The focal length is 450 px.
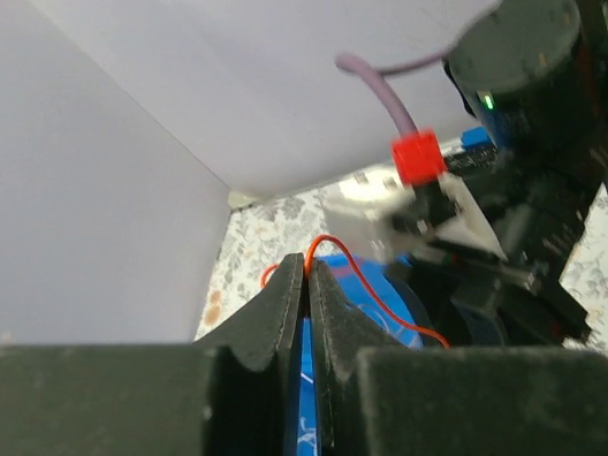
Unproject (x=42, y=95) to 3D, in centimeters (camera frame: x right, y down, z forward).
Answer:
(-42.4, -21.5, 72.4)

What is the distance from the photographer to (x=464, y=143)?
70.8 centimetres

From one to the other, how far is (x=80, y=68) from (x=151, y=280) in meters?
0.40

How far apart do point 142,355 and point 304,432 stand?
0.09m

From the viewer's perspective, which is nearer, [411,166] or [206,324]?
[411,166]

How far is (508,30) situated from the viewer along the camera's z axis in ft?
0.65

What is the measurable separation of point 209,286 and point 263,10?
534 millimetres

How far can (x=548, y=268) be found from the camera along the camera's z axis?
0.689 feet

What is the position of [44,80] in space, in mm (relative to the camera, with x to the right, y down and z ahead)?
(-426, -243, 733)

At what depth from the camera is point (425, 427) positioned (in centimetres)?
3.1

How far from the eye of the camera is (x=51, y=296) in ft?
2.21

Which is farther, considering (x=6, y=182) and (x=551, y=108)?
(x=6, y=182)

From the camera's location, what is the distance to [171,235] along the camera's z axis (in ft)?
2.93

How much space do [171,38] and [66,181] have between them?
0.29 m

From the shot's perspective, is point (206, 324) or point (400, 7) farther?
point (206, 324)

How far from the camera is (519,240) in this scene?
0.22 meters

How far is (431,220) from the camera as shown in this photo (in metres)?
0.19

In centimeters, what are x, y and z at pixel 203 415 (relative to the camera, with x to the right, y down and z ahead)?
(-0.7, 1.3, 3.1)

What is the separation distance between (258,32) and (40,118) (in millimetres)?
373

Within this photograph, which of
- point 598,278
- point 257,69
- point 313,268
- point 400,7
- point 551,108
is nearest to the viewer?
point 313,268

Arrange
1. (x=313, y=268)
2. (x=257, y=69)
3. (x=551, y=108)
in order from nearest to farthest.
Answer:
(x=313, y=268), (x=551, y=108), (x=257, y=69)

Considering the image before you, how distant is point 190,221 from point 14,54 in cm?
41.8

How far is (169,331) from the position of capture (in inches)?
32.99
